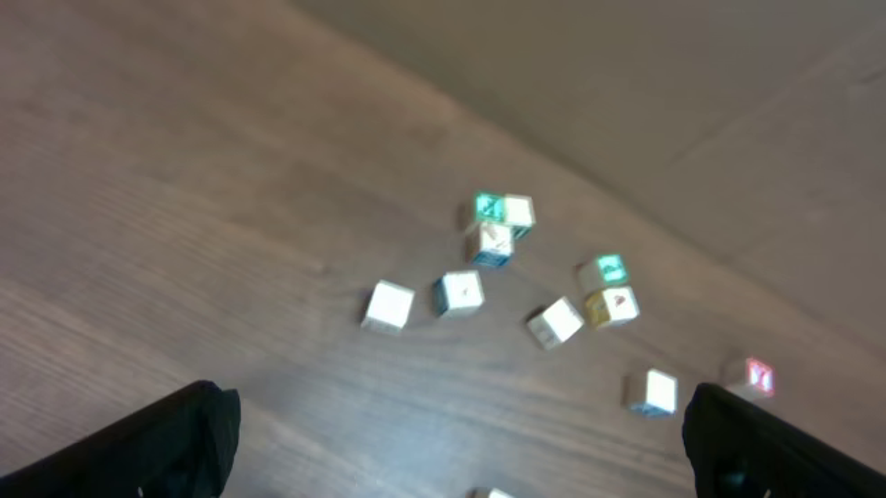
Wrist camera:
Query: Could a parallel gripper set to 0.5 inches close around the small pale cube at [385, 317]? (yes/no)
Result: No
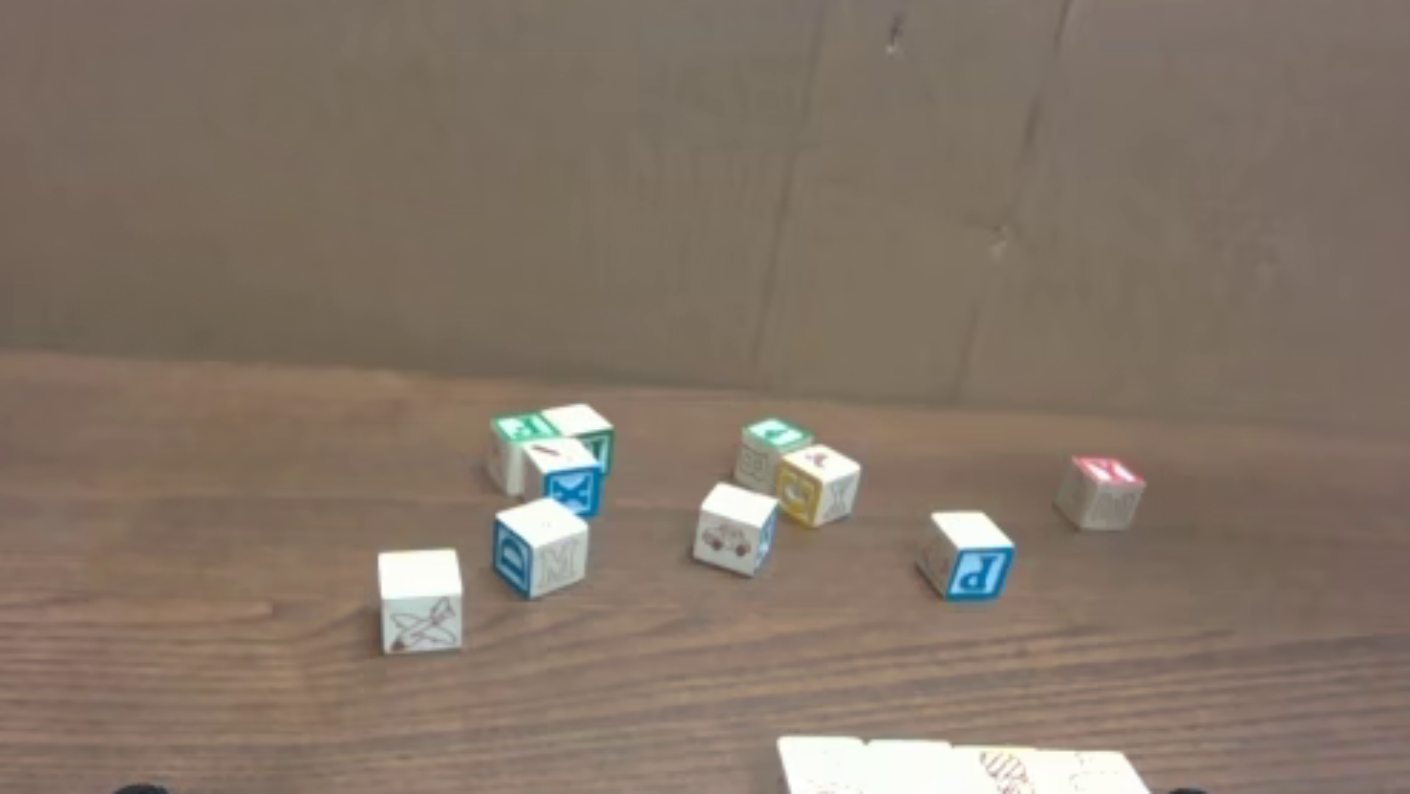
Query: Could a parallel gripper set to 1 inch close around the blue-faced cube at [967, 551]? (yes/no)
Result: No
